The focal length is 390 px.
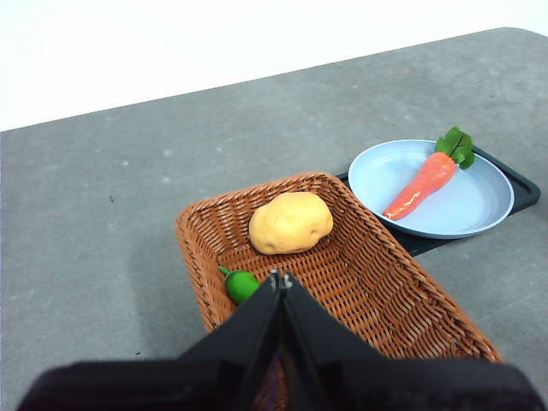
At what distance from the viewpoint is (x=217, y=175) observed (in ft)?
1.864

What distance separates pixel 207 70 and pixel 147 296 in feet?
1.653

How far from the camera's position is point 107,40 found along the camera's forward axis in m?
0.654

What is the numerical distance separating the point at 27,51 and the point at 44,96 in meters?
0.076

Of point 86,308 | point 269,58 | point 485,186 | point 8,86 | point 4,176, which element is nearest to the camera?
point 86,308

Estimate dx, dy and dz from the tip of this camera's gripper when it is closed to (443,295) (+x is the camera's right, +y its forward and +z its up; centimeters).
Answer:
(13.7, 19.7, -4.9)

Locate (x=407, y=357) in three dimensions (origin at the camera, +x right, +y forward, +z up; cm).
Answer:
(11.1, 34.4, -13.3)

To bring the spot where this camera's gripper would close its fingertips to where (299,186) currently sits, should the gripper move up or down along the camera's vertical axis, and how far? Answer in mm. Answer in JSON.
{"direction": "up", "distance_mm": 50}

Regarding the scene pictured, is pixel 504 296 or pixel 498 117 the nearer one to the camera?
pixel 504 296

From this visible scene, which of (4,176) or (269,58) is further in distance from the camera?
(269,58)

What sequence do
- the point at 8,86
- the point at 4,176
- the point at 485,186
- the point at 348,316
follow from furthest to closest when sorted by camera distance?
the point at 8,86, the point at 4,176, the point at 485,186, the point at 348,316

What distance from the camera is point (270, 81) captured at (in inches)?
31.55

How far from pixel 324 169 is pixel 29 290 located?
1.302 feet

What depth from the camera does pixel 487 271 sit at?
0.428 metres

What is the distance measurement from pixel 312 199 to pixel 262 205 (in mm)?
66

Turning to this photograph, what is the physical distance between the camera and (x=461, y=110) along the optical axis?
699 millimetres

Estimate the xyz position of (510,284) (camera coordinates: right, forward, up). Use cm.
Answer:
(24.4, 41.5, -8.3)

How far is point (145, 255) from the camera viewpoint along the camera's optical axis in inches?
17.86

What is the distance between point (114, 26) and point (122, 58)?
0.053 metres

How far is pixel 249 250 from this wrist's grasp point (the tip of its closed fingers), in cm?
31.4

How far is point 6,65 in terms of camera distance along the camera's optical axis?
0.609m

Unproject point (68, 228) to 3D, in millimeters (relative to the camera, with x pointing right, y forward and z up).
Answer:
(-266, 489, -28)

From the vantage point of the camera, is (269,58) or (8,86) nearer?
(8,86)

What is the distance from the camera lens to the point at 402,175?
55.3 cm

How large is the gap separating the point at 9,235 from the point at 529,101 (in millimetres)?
856

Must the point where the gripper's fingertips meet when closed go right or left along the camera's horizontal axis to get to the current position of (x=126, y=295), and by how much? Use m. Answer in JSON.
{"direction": "left", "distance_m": 0.163}

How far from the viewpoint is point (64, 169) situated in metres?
0.586
